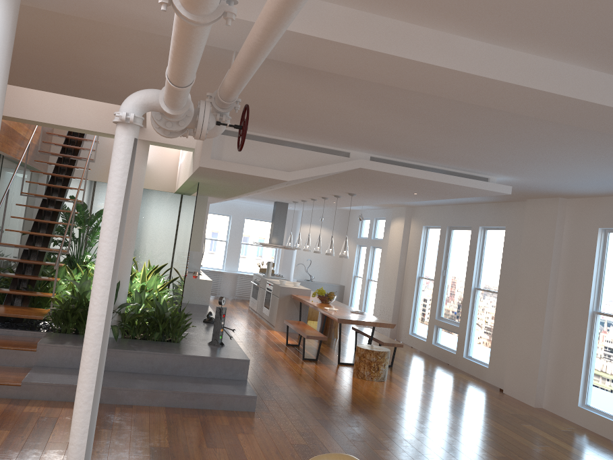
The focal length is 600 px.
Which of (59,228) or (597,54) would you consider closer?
(597,54)

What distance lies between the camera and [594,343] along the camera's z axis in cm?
701

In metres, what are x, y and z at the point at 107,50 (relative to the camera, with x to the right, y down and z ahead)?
(-1.25, -1.13, 3.78)

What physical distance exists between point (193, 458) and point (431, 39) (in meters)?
3.35

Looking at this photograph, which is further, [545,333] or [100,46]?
[545,333]

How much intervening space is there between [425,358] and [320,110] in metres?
6.75

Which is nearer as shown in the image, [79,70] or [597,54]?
[597,54]

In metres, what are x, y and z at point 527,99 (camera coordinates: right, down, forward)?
(1.22, -0.72, 3.27)

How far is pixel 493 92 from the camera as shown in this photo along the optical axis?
3226 millimetres

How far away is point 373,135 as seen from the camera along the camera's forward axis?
528 cm

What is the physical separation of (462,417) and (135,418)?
11.6 feet

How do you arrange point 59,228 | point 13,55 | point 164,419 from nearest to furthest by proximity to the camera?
point 13,55, point 164,419, point 59,228

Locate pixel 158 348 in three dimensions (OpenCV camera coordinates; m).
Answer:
(-1.56, 1.25, 6.36)

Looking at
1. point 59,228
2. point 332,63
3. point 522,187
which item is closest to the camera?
point 332,63

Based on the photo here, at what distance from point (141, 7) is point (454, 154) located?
3691 millimetres

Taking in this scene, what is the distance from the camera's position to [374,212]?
46.8 ft

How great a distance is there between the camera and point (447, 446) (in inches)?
217

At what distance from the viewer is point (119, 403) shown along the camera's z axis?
548 centimetres

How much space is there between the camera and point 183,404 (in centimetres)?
563

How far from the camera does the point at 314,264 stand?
15.8 metres

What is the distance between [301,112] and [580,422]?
5.04 metres

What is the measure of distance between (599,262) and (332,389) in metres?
3.52

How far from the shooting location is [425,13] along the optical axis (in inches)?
108
